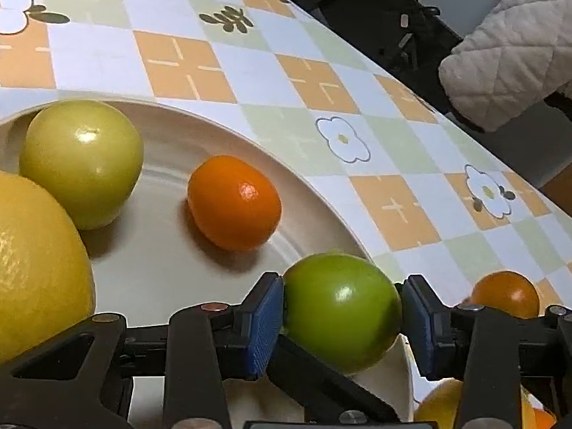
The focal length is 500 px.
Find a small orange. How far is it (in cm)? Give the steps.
Location: (235, 203)
Opposite edges: (196, 168), (267, 240)
Span in pixels = √((267 − 196)² + (240 − 168)²) = 101 px
Real span ≈ 4.1 cm
Distance from the camera = focal length × real span ÷ span in pixels = 500 × 4.1 ÷ 101 = 20.3 cm
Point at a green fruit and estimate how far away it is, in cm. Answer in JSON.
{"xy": [344, 317], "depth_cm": 14.6}
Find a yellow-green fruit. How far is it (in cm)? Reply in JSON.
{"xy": [83, 162], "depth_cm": 14.7}
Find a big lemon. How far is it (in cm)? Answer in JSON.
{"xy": [0, 271], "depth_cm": 9.7}
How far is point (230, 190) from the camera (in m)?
0.193
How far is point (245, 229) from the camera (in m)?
0.194
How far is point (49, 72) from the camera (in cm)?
20.9
